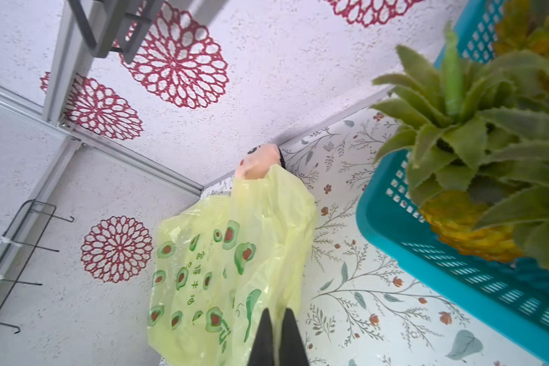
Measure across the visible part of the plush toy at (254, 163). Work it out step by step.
Real size ≈ 10.1 cm
Opposite edges: (235, 172), (280, 153)
Apparent size = √((280 - 235)² + (172 - 153)²) = 49 px
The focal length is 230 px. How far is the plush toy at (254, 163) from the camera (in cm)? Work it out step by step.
Depth = focal length × real size / apparent size = 230 × 10.1 / 49 = 47.4 cm
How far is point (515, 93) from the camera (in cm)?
12.3
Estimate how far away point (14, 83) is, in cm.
51.9
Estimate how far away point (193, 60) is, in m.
0.441
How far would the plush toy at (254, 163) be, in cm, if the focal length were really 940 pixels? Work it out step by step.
Depth = focal length × real size / apparent size = 940 × 10.1 / 49 = 193.8 cm
